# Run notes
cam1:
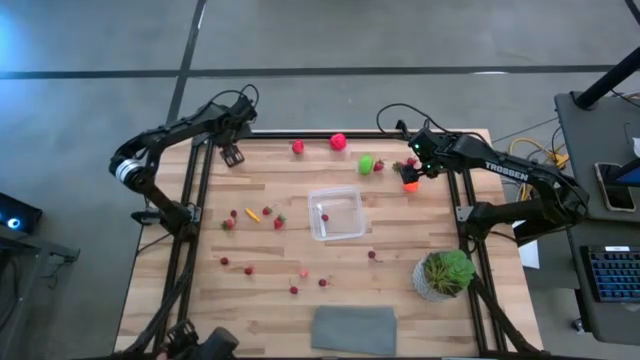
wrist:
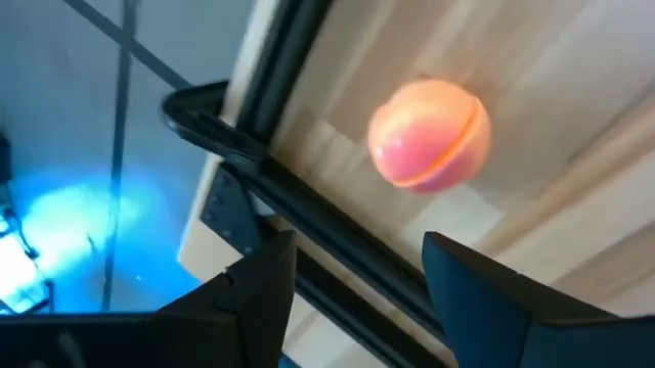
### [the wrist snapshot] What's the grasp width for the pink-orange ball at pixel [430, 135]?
Around 6.0 centimetres

